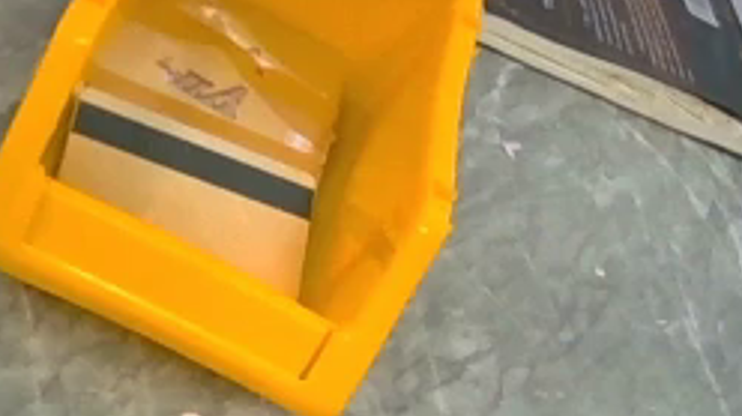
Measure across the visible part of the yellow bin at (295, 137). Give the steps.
Physical size ~ 12.1 cm
Edge pixels: (67, 9), (448, 224)
Apparent size = sqrt((448 - 67)**2 + (224 - 9)**2) = 437 px
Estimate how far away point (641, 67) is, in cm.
58.3
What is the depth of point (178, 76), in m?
0.41
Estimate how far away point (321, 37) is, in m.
0.45
